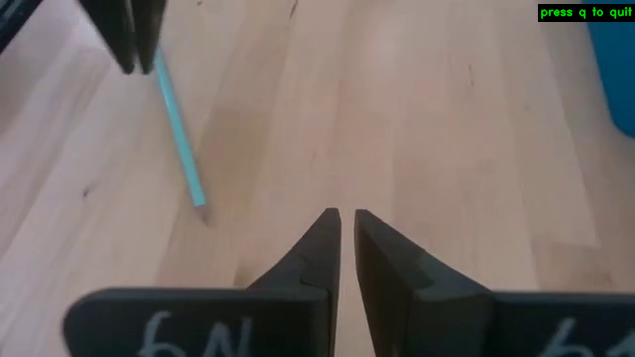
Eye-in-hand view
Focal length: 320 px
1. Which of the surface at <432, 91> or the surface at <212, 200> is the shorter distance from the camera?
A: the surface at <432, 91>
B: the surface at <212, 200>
B
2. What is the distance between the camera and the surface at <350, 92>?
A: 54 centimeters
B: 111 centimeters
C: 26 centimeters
C
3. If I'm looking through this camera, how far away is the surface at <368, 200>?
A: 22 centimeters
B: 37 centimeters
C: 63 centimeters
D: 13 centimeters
A
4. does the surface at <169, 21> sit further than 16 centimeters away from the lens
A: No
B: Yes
B
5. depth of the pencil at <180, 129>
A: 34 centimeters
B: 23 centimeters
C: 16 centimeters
B
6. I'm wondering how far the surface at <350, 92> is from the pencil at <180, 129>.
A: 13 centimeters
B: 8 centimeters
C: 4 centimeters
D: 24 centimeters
A
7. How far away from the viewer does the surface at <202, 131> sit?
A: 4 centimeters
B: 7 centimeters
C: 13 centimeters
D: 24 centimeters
D
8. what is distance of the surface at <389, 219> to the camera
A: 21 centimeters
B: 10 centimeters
A
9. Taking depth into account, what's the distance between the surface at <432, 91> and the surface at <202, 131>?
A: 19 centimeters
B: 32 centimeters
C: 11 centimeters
A
